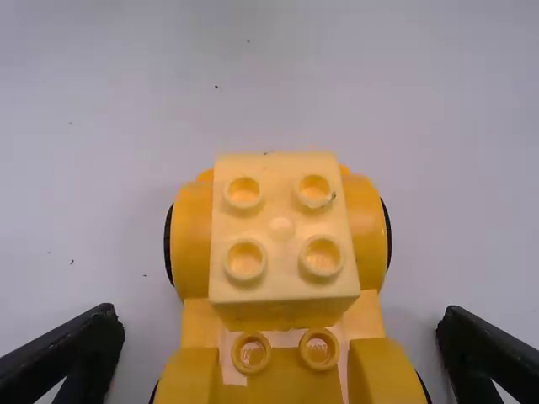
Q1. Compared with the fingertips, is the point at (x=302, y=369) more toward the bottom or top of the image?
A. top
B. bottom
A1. B. bottom

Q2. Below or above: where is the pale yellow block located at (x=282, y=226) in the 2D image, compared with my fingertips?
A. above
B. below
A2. A. above

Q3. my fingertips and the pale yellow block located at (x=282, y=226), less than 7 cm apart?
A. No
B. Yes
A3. B. Yes

